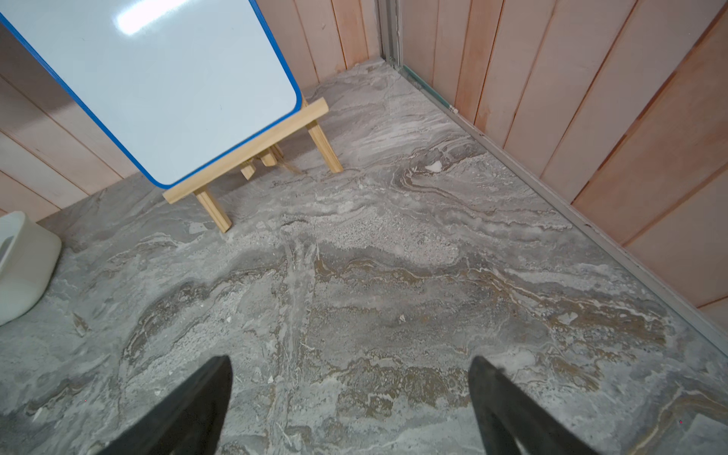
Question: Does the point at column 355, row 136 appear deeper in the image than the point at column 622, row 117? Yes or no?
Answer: Yes

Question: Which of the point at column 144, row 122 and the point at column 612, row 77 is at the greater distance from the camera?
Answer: the point at column 144, row 122

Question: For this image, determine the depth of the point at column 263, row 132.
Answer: Somewhere near 29.0 centimetres.

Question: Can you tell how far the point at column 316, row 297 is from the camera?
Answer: 29.1 centimetres.

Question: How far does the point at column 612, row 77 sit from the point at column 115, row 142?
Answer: 52.1 centimetres

